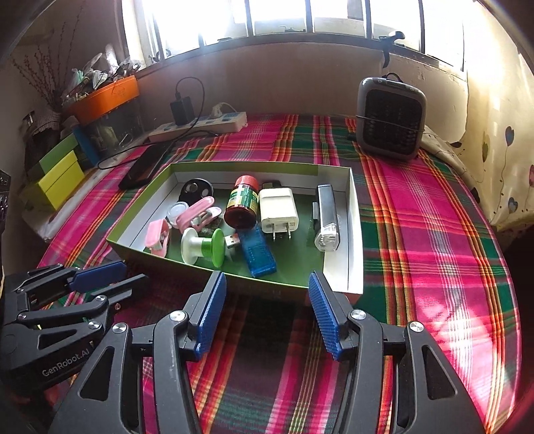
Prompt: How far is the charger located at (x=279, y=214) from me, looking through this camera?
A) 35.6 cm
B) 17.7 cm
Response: B)

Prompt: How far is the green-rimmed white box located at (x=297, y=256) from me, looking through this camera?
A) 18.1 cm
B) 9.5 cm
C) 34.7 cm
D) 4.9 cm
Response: A)

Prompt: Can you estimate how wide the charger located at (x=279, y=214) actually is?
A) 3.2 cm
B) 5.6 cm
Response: A)

